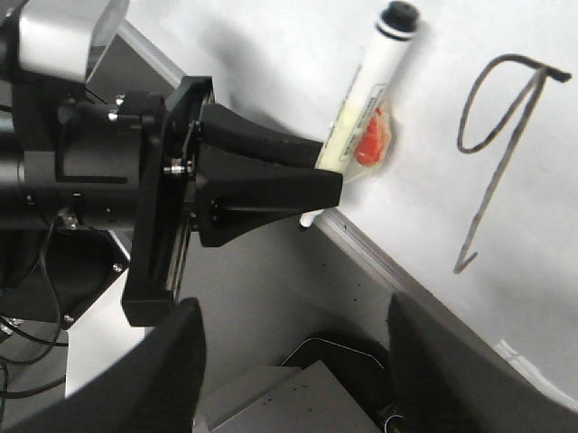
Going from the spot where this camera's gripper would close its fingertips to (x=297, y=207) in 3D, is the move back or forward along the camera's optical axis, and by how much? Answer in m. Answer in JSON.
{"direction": "forward", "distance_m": 0.104}

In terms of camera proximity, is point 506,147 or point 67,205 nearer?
point 506,147

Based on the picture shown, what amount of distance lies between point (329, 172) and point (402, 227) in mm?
52

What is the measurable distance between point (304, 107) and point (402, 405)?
0.625 ft

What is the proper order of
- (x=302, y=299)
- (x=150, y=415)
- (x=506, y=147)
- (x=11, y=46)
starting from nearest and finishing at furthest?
(x=150, y=415) → (x=11, y=46) → (x=506, y=147) → (x=302, y=299)

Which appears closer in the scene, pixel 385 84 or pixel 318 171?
pixel 385 84

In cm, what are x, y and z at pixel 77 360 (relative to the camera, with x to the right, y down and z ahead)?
(-21.2, 15.1, 44.0)

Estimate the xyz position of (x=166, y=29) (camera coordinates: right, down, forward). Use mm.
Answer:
(-102, -144, 362)

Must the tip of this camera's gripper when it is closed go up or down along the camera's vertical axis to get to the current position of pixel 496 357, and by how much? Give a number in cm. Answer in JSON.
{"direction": "down", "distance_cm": 4.1}

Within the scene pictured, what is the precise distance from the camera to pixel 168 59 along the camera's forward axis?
1.237 feet

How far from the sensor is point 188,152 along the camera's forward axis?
0.201 meters

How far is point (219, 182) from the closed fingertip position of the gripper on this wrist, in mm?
97

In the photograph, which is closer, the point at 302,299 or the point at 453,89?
the point at 453,89

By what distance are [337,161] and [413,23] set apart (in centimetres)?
6.8

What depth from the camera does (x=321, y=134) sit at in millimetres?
257

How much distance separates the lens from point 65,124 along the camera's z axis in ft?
0.631

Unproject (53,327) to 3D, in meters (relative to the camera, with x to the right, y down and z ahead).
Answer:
(-0.232, 0.117, 0.433)

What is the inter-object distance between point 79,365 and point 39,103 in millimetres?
344

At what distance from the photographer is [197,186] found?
19.6cm

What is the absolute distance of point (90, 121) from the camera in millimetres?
194

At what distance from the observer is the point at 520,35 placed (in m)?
0.160

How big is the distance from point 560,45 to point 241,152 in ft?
0.461

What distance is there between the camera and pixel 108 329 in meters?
0.444

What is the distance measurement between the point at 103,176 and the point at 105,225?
3.0 centimetres

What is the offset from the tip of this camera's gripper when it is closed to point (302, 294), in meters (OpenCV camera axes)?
(0.022, 0.159, 0.844)

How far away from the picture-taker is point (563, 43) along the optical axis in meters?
0.151

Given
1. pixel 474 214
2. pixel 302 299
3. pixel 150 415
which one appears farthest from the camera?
pixel 302 299
